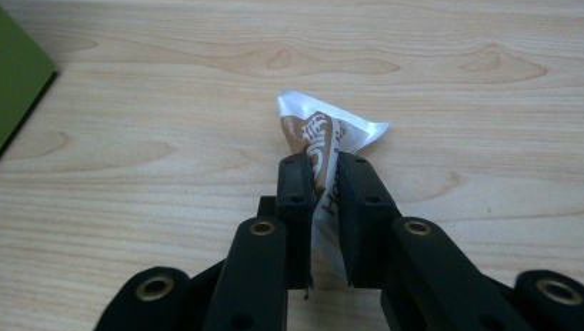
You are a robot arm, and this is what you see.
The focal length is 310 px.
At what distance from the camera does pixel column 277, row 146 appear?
12.9 cm
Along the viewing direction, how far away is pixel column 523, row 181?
11.8 cm
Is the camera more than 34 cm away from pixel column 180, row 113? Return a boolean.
False
